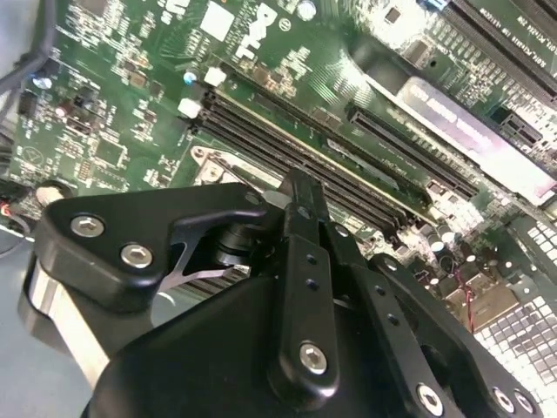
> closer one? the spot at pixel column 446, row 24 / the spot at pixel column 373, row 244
the spot at pixel column 446, row 24
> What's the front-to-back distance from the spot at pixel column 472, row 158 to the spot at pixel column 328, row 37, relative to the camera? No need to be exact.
4 cm
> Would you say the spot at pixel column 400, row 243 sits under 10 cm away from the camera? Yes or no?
no
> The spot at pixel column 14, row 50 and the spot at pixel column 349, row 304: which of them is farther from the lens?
the spot at pixel column 14, row 50
